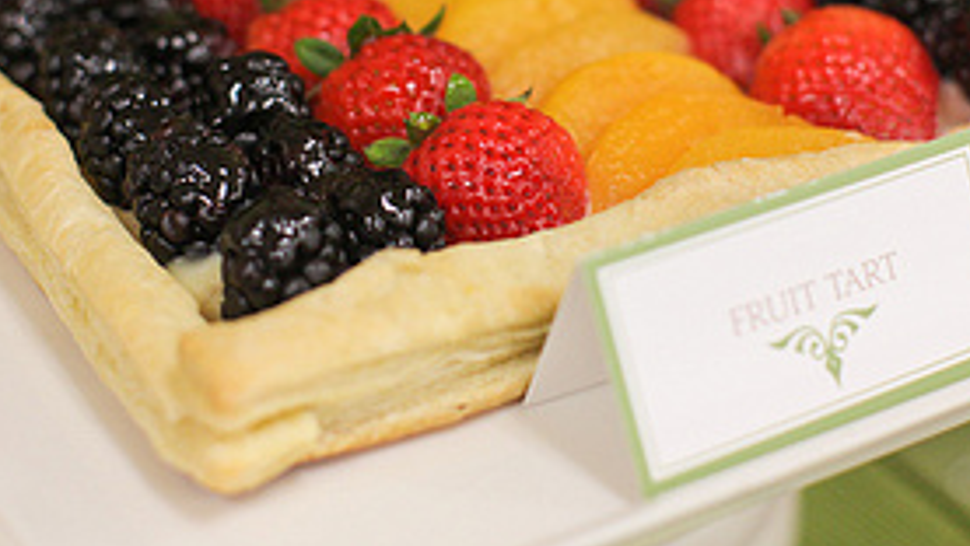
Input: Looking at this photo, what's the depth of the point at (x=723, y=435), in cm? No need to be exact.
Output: 46 cm
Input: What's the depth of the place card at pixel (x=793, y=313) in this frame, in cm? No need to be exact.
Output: 47 cm
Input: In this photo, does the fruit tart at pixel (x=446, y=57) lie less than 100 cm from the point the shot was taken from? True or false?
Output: true
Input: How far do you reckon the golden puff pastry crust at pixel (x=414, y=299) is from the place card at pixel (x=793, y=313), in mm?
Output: 65 mm
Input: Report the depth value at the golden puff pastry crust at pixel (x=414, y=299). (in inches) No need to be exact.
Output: 19 in
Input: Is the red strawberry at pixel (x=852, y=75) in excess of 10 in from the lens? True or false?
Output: true
